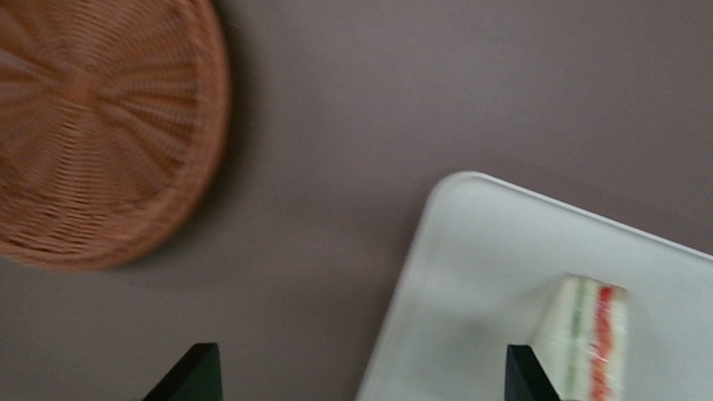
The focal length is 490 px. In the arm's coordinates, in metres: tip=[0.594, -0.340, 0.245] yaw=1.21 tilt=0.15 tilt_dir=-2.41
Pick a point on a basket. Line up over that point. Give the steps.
Basket: at (115, 88)
Where the gripper would land: (425, 232)
Error right in the image ≈ -0.259 m
Error up in the image ≈ 0.119 m
Image right, in the arm's axes = (cos(yaw), sin(yaw)) = (cos(1.21), sin(1.21)) = (0.353, 0.936)
Image up, in the arm's axes = (-sin(yaw), cos(yaw)) = (-0.936, 0.353)
Move = error right * image right + error up * image up = -0.259 * (0.353, 0.936) + 0.119 * (-0.936, 0.353) = (-0.203, -0.200) m
Goal = tip + move = (0.594, -0.340) + (-0.203, -0.200) = (0.391, -0.540) m
Distance to move = sqrt((-0.203)^2 + (-0.200)^2) = 0.285 m
Lined up to begin with (within 0.02 m)? 0.285 >= 0.02, so no
